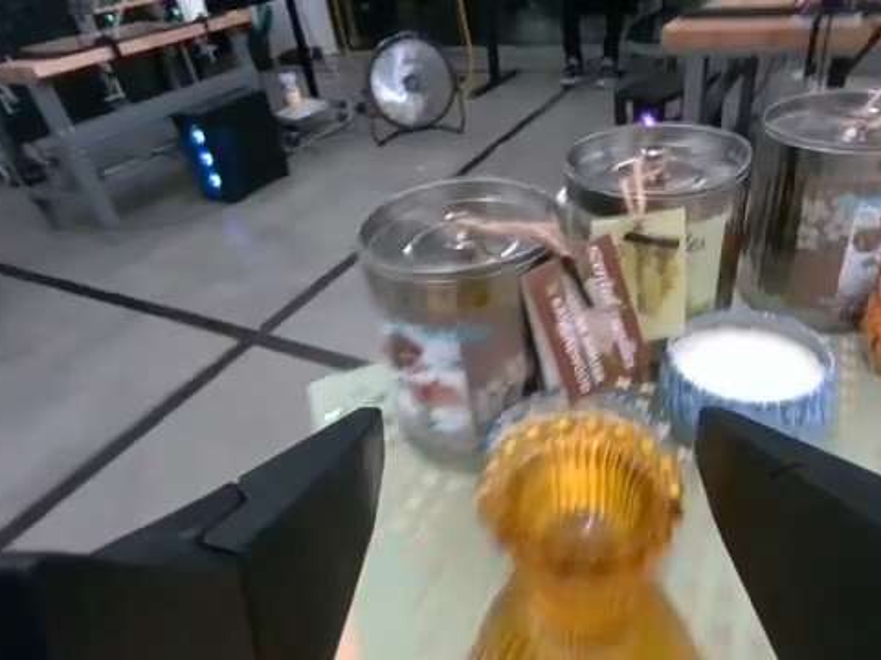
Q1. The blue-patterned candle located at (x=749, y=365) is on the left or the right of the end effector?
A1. right

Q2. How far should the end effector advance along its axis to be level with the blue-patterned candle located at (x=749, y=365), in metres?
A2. 0.113 metres

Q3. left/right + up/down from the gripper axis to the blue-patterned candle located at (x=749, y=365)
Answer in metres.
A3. 0.089 metres to the right, 0.033 metres down

